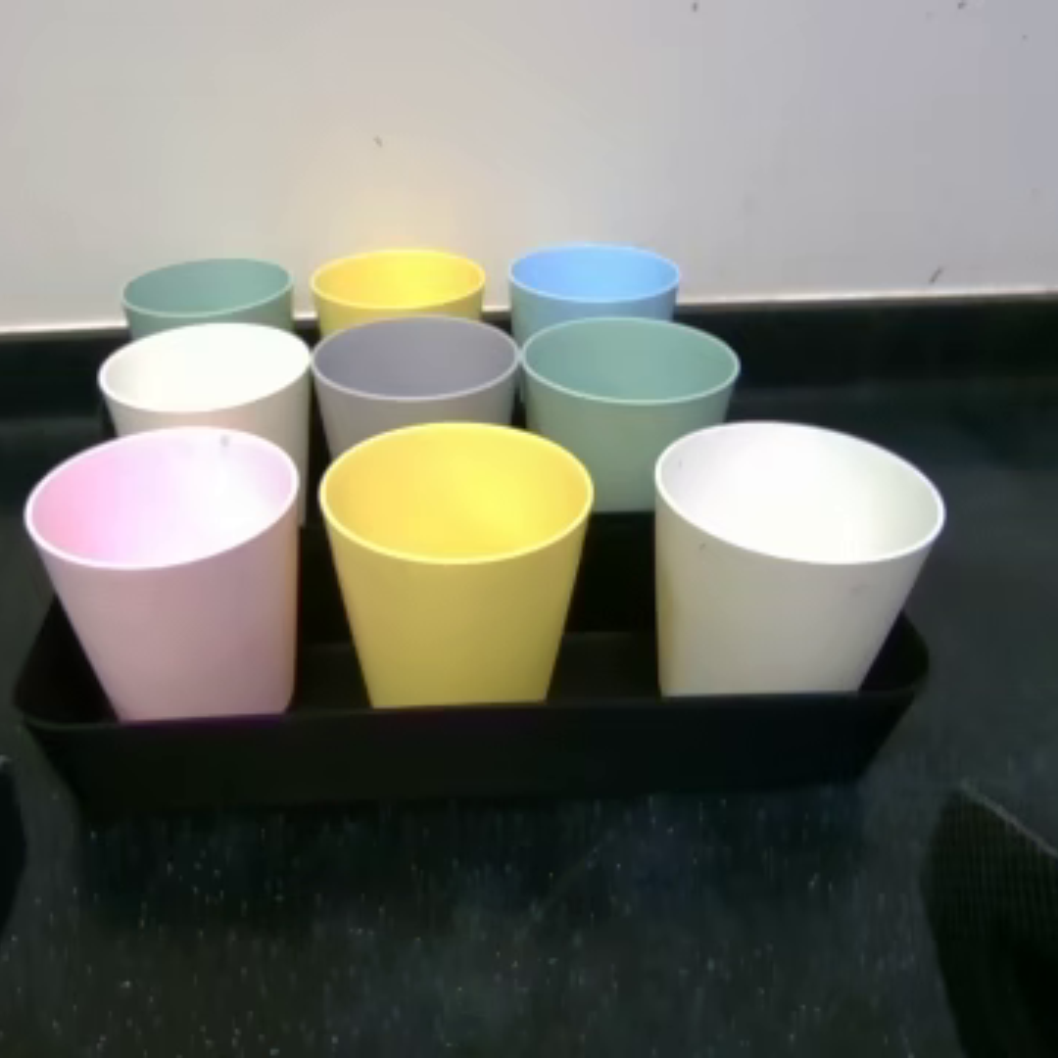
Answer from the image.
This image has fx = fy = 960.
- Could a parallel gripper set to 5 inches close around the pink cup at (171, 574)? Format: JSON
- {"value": true}
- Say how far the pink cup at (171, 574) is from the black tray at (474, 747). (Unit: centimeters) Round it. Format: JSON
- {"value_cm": 10}
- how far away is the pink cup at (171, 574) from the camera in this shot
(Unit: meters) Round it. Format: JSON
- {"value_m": 0.24}
